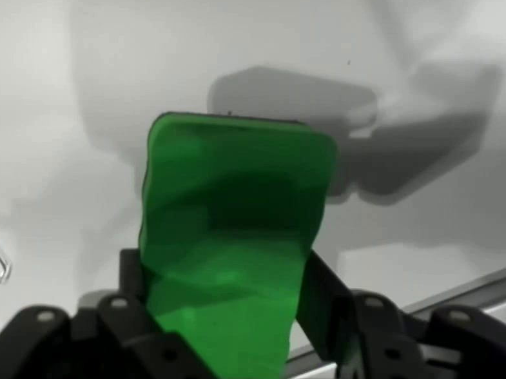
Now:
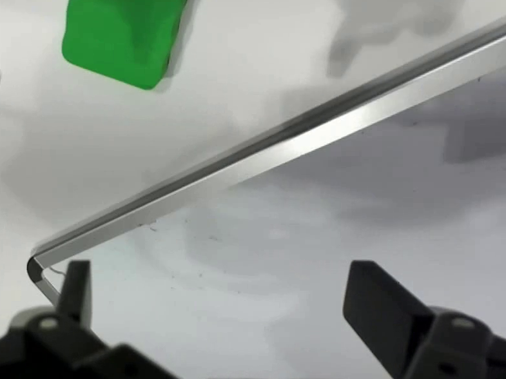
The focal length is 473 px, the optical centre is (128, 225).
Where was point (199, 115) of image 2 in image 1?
hidden
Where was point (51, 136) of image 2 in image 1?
hidden
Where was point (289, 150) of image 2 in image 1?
hidden
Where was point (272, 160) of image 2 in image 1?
hidden
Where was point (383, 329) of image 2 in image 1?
on the gripper
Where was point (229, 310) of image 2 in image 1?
out of view
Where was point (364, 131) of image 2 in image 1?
hidden
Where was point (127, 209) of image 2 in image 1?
out of view
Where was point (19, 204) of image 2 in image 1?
out of view
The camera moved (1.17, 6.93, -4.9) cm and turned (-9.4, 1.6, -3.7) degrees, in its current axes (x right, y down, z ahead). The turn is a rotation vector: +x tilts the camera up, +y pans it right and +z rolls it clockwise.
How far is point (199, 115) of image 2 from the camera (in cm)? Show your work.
In image 1: hidden, so can't triangulate
Depth ≈ 26.5 cm
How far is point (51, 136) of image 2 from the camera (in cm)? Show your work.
In image 1: hidden, so can't triangulate
Depth ≈ 30.3 cm
